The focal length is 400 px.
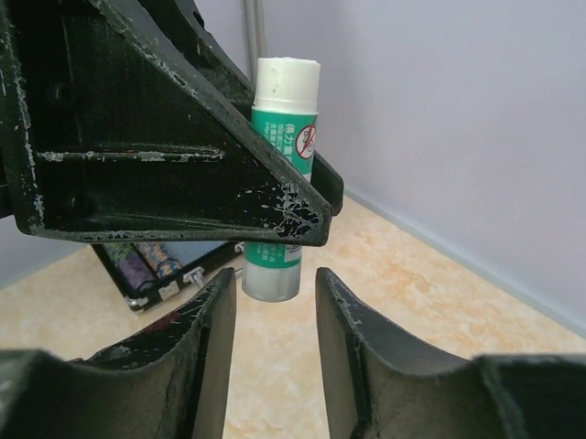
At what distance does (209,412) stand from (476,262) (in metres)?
0.660

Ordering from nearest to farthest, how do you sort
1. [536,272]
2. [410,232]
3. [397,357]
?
[397,357], [536,272], [410,232]

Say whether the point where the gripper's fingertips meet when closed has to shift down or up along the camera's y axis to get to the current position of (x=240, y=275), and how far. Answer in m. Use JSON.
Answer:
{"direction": "down", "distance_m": 0.070}

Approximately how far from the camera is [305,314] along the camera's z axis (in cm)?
59.3

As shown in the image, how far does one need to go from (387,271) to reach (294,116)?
0.577 meters

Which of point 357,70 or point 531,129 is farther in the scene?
point 357,70

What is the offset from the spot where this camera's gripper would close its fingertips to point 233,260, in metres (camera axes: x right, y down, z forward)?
(-0.094, 0.046, 0.511)

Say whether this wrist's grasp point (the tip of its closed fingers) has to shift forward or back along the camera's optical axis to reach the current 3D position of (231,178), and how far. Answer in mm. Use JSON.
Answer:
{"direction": "back", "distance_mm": 39}

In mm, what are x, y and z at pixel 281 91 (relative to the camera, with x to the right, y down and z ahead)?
(-3, -35, 107)

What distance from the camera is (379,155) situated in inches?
28.59

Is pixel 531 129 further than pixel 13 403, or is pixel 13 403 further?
pixel 531 129

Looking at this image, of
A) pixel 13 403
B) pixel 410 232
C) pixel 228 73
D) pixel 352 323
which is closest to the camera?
pixel 13 403

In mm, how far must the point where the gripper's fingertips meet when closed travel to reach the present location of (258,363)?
427

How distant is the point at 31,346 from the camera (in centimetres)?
55.6

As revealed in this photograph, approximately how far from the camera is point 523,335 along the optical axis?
1.843 feet

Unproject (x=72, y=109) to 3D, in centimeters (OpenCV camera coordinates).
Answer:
(-6.2, -3.1, 11.0)

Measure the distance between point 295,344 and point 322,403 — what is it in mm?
90

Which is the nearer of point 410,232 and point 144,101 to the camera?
point 144,101

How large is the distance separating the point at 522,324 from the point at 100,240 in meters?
0.622

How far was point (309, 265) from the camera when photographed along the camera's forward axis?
0.663 m

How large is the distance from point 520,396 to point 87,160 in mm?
107

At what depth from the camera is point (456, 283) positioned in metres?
0.633

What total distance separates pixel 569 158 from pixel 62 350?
2.377 feet

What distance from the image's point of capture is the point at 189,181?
0.112 m

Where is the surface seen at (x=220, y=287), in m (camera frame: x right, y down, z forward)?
(-0.022, 0.020, 0.119)

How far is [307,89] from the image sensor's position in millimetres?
108

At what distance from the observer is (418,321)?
22.91 inches
